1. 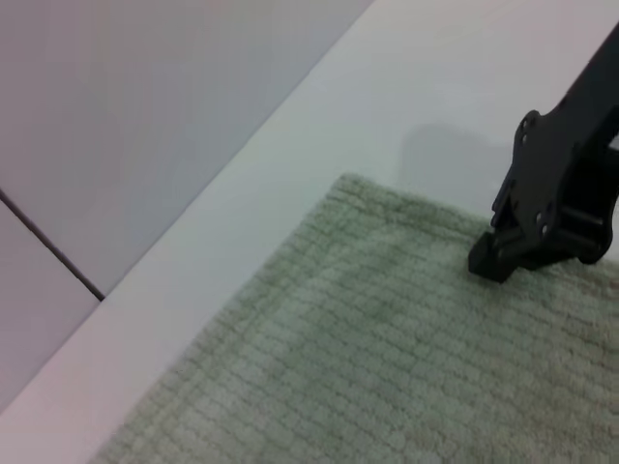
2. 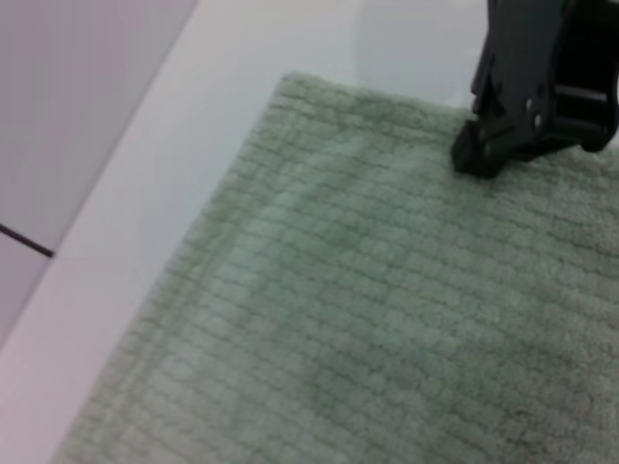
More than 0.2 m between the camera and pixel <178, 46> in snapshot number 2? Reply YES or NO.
YES.
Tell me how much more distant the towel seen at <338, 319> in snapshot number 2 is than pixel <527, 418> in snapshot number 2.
About 0.044 m.
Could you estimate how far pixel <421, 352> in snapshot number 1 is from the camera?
About 0.297 m.
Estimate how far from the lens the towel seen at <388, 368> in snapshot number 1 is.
About 0.297 m.
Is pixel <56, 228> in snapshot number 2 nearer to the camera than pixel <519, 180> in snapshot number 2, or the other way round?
Pixel <519, 180> in snapshot number 2.
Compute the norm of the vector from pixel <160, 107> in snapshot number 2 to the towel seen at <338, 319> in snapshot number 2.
About 0.195 m.
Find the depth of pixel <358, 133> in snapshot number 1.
About 0.426 m.
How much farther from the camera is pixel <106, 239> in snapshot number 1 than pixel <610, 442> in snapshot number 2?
0.172 m.
